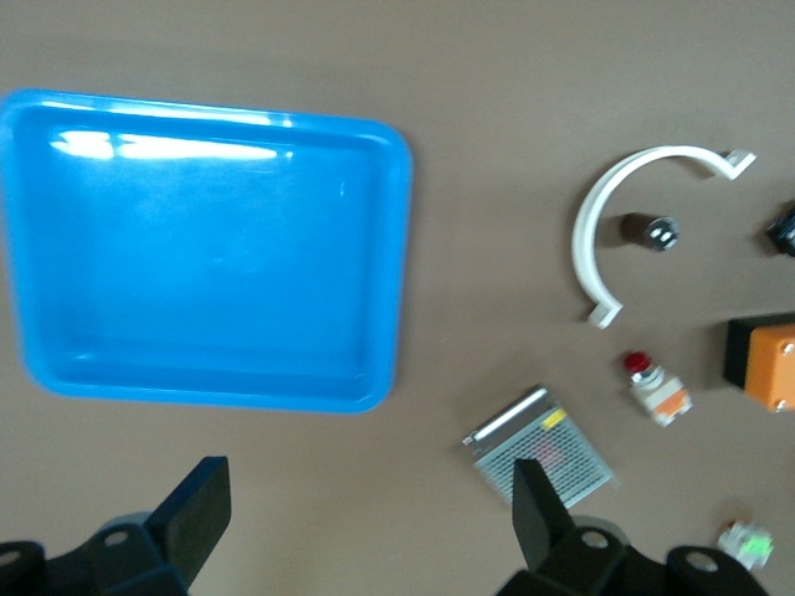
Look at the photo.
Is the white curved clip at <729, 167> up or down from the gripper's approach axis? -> The gripper should go up.
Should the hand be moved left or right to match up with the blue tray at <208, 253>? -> My answer: left.
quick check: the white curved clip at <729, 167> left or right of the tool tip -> Right, judging by the image.
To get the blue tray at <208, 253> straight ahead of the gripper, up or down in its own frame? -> Shift up.
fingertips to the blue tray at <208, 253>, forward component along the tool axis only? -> About 0.28 metres, forward only.
